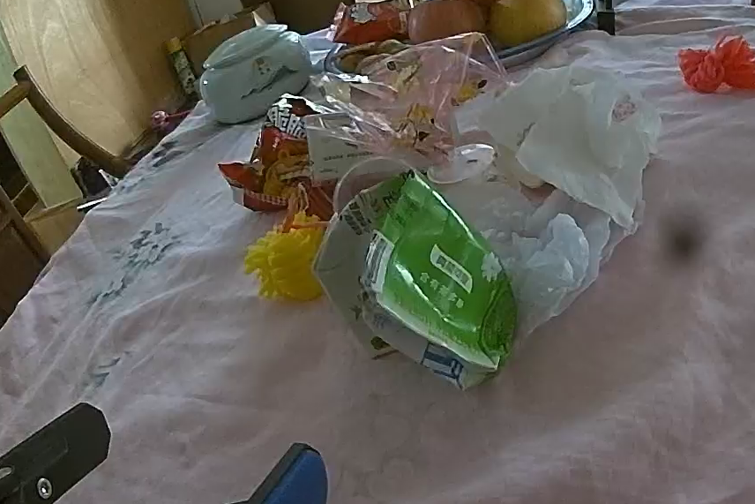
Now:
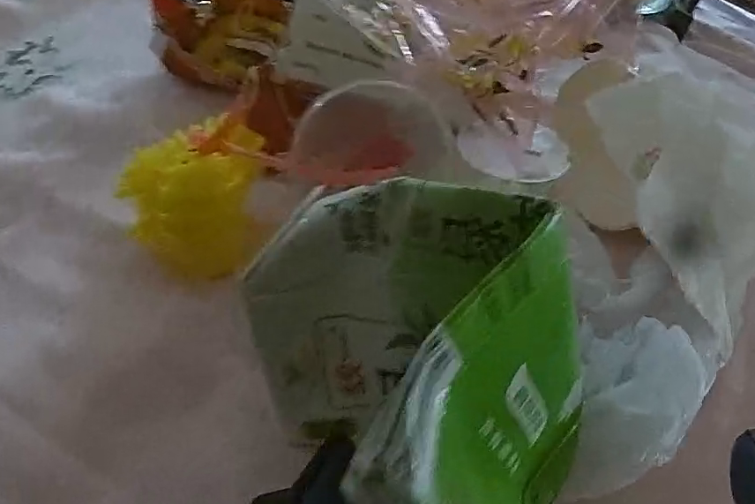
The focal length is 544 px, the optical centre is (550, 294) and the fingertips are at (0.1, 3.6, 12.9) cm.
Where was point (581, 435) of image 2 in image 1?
[515, 291]
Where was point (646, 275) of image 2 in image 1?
[551, 198]
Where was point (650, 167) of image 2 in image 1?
[525, 136]
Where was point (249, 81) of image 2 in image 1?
[300, 192]
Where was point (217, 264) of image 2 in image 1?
[314, 289]
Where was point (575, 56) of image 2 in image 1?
[476, 94]
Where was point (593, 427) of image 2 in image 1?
[521, 286]
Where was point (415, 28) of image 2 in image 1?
[372, 124]
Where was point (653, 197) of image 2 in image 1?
[530, 152]
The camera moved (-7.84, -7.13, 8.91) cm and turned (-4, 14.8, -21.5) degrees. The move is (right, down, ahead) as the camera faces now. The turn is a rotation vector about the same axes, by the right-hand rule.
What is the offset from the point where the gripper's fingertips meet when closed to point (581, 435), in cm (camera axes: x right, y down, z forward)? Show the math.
In image 1: (515, 291)
Lens distortion: small
Corrected for the turn = (515, 291) rotated by (4, -14.8, 21.5) degrees = (382, 212)
Disparity in y = 212 - 435 = -223 px
Pixels from centre = 212 - 294 = -82 px
Depth = (focal length * move down - pixels from centre * move ahead) / disparity = (544 * (-7.13) - (-82) * 8.91) / (-223) = (-3878.72 - (-730.62)) / (-223) = -3148.1 / (-223) = 14.1 cm
Right of the camera = (x - centre x) * depth / focal length = (581 - 550) * 14.1 / 544 = 0.8 cm
Down from the camera = (y - centre y) * depth / focal length = (435 - 294) * 14.1 / 544 = 3.7 cm
Offset = (right, down, depth) - fingertips = (0.8, 3.7, 14.1) - (0.1, 3.6, 12.9) = (0.7, 0.1, 1.2) cm
Between the fingers? maybe
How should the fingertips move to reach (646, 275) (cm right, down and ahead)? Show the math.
In image 1: (551, 198)
Lens distortion: small
Corrected for the turn = (551, 198) rotated by (4, -14.8, 21.5) degrees = (454, 137)
Disparity in x = 454 - 646 = -192 px
Pixels from centre = 454 - 550 = -96 px
Depth = (focal length * move right - pixels from centre * move ahead) / disparity = (544 * (-7.84) - (-96) * 8.91) / (-192) = (-4264.96 - (-855.36)) / (-192) = -3409.6 / (-192) = 17.8 cm
Right of the camera = (x - centre x) * depth / focal length = (646 - 550) * 17.8 / 544 = 3.1 cm
Down from the camera = (y - centre y) * depth / focal length = (275 - 294) * 17.8 / 544 = -0.6 cm
Offset = (right, down, depth) - fingertips = (3.1, -0.6, 17.8) - (0.1, 3.6, 12.9) = (3.0, -4.2, 4.9) cm
Between the fingers? no
